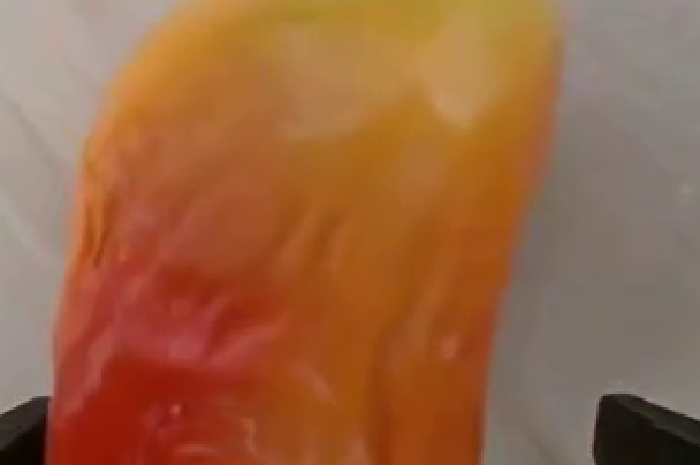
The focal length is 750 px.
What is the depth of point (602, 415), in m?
0.11
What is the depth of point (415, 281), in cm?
7.4
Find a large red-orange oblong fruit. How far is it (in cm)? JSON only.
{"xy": [288, 318], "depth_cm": 7.4}
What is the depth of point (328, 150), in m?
0.07
